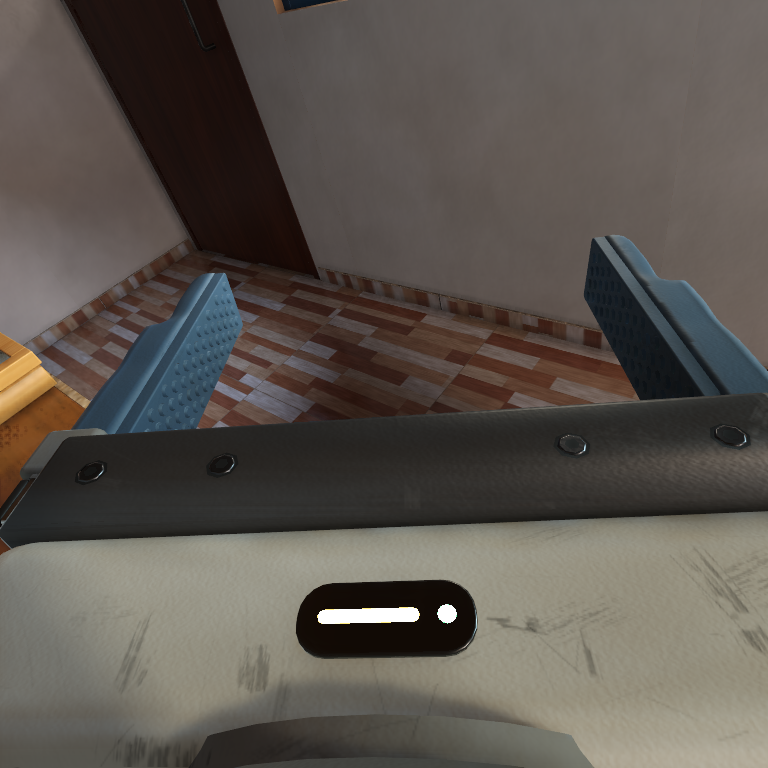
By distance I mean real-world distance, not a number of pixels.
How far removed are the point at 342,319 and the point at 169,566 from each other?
1.933 m

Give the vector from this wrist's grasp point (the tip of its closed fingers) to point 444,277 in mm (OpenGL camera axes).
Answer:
(202, 336, -1593)

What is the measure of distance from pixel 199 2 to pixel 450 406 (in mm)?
1505

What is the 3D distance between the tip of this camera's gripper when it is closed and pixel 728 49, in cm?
113.3

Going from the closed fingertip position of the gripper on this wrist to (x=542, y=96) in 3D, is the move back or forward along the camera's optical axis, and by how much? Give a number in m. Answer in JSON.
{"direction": "forward", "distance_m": 1.007}

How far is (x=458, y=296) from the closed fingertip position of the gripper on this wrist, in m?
1.655

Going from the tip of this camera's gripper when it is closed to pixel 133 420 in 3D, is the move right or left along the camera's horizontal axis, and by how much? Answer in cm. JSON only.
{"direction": "left", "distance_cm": 6.0}

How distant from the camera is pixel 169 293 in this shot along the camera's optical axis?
8.149 feet

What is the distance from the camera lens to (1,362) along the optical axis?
2.112ft

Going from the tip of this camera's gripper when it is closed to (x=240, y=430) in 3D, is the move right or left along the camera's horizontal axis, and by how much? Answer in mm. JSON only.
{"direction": "left", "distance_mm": 30}

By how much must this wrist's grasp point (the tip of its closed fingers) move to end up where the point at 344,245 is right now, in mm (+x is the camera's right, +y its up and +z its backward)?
(-160, 506, -1814)

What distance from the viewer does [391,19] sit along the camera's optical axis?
1.266 meters

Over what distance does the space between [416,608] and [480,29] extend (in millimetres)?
1394

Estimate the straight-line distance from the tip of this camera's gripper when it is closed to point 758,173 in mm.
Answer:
1194

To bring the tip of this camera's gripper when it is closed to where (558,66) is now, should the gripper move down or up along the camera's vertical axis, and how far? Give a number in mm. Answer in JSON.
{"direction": "up", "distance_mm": 659}

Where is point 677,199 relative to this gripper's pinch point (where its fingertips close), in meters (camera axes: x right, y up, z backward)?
(0.649, 0.381, -0.976)

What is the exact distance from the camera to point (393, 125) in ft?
4.821

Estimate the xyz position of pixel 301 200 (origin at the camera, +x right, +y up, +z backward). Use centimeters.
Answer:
(-31.7, 70.5, -195.4)

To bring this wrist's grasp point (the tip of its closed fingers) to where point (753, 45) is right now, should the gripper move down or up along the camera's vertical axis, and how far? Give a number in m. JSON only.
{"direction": "up", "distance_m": 0.565}

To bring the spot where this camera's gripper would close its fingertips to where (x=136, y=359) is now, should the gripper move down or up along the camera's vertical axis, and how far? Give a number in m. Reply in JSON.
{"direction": "down", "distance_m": 0.026}
